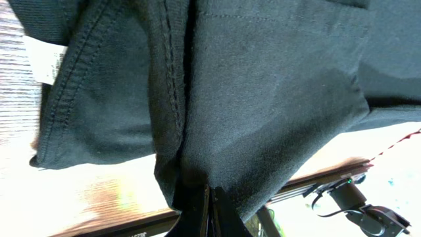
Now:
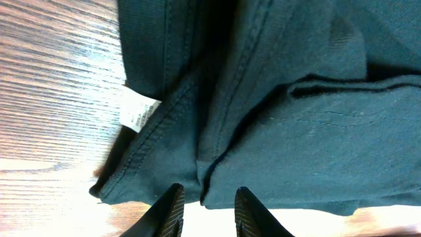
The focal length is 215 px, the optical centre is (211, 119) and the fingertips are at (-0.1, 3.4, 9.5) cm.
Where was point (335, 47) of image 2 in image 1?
out of view
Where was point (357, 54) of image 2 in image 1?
out of view
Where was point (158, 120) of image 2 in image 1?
[70, 65]
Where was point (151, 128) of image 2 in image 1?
[65, 75]
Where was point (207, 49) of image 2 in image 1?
out of view
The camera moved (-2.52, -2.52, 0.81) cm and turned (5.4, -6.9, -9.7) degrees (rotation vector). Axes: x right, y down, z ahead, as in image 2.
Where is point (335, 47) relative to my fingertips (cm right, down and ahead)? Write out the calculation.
Same point in image 1: out of view, so can't triangulate
Estimated depth ≈ 9.2 cm
Right of the camera = (x − centre x) × depth ÷ focal length = (335 − 211) × 9.2 ÷ 215 = 5.3 cm
Down from the camera = (y − centre y) × depth ÷ focal length = (47 − 119) × 9.2 ÷ 215 = -3.1 cm
Offset = (right, down, depth) − fingertips = (5.3, -3.1, 9.2) − (-0.1, 3.4, 9.5) = (5.4, -6.5, -0.3) cm
Would the fingertips close on that exact spot? no
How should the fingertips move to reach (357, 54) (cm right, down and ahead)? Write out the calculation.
Same point in image 1: out of view, so can't triangulate
Estimated depth ≈ 9.9 cm
Right of the camera = (x − centre x) × depth ÷ focal length = (357 − 211) × 9.9 ÷ 215 = 6.7 cm
Down from the camera = (y − centre y) × depth ÷ focal length = (54 − 119) × 9.9 ÷ 215 = -3.0 cm
Offset = (right, down, depth) − fingertips = (6.7, -3.0, 9.9) − (-0.1, 3.4, 9.5) = (6.8, -6.4, 0.4) cm
Would the fingertips close on that exact spot? no
